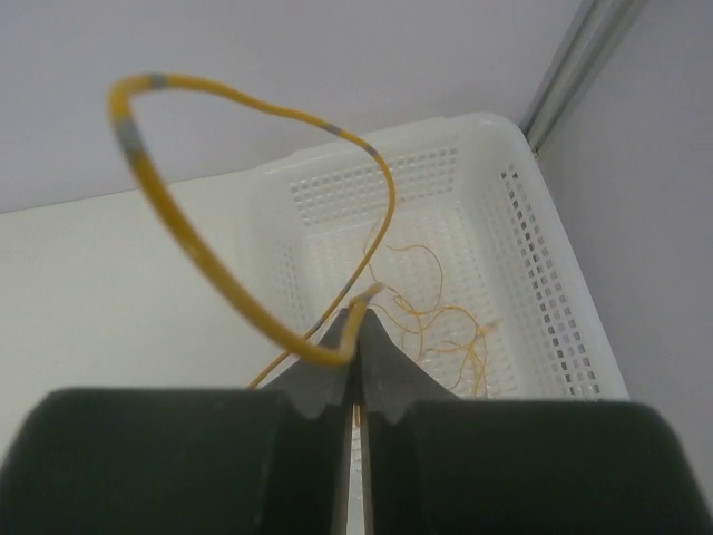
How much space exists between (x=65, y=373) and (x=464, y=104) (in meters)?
0.51

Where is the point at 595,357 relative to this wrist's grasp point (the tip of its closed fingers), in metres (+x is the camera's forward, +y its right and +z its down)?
(0.179, 0.181, 0.046)

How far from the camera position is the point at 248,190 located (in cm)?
38.4

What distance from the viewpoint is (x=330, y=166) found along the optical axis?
1.301 ft

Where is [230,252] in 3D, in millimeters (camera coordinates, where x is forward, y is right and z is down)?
(484, -145, -24)

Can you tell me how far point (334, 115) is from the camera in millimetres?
439

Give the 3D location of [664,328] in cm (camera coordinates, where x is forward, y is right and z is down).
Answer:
(36.1, 25.6, 4.5)

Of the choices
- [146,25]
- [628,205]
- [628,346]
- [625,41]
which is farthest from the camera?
[628,346]

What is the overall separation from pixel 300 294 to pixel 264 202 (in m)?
0.10

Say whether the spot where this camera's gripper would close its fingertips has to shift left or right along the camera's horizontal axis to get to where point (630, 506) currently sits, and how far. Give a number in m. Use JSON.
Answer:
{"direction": "right", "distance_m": 0.019}

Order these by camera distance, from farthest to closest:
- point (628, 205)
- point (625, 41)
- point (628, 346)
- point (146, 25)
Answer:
1. point (628, 346)
2. point (628, 205)
3. point (625, 41)
4. point (146, 25)

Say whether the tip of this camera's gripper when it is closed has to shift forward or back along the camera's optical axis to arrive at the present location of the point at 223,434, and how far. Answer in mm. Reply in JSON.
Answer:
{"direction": "back", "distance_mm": 118}

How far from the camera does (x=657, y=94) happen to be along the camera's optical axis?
320 mm

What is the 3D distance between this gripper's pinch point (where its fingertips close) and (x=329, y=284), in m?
0.30

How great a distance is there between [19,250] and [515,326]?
56.3cm

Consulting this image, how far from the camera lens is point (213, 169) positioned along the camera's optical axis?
50.1 cm

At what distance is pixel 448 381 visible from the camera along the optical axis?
1.378ft

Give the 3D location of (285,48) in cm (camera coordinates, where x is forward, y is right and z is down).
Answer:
(34.7, -6.0, -18.2)

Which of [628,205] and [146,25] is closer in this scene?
[146,25]

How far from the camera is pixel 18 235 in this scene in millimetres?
506

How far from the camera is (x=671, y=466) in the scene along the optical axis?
0.03 m

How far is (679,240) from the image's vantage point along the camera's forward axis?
327 mm

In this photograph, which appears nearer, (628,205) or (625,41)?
(625,41)

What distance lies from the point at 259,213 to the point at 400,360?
1.048 feet

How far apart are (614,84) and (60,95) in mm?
468

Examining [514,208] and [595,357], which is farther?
[514,208]

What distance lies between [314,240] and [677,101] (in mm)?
331
